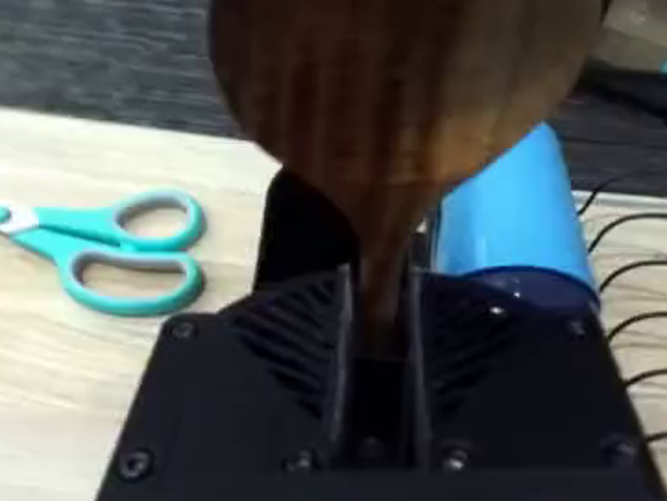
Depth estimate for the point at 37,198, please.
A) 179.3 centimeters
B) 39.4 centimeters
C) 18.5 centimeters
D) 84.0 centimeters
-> B
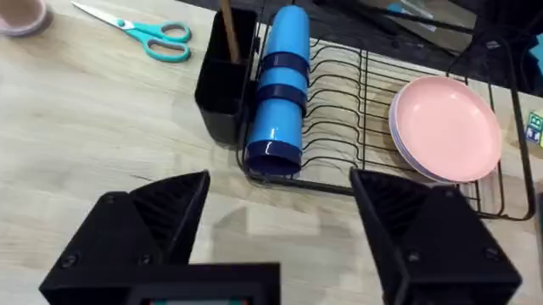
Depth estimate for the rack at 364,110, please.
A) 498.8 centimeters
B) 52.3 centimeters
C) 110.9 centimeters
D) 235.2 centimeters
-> B
